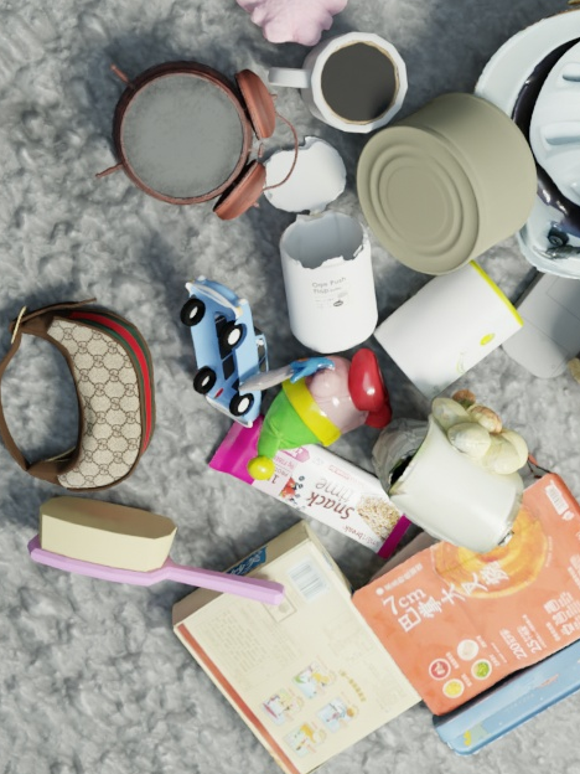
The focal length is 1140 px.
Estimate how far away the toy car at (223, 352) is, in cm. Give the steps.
Opposite edges: (215, 281), (242, 424)
Real size ≈ 12.3 cm
Size in the image = sqrt((242 - 215)^2 + (424 - 281)^2) = 146 px
Distance = focal length * real size / size in the image = 1140 * 12.3 / 146 = 96.0 cm
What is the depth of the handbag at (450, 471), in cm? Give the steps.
Opposite edges: (383, 430), (510, 538)
Real size ≈ 14.4 cm
Size in the image = sqrt((510 - 383)^2 + (538 - 430)^2) = 167 px
Distance = focal length * real size / size in the image = 1140 * 14.4 / 167 = 98.3 cm
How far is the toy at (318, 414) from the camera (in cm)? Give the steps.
Opposite edges: (247, 465), (391, 413)
Real size ≈ 13.2 cm
Size in the image = sqrt((391 - 247)^2 + (465 - 413)^2) = 153 px
Distance = focal length * real size / size in the image = 1140 * 13.2 / 153 = 98.4 cm
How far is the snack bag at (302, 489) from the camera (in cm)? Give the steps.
Opposite edges: (225, 435), (408, 532)
Real size ≈ 19.2 cm
Size in the image = sqrt((408 - 225)^2 + (532 - 435)^2) = 207 px
Distance = focal length * real size / size in the image = 1140 * 19.2 / 207 = 105.7 cm
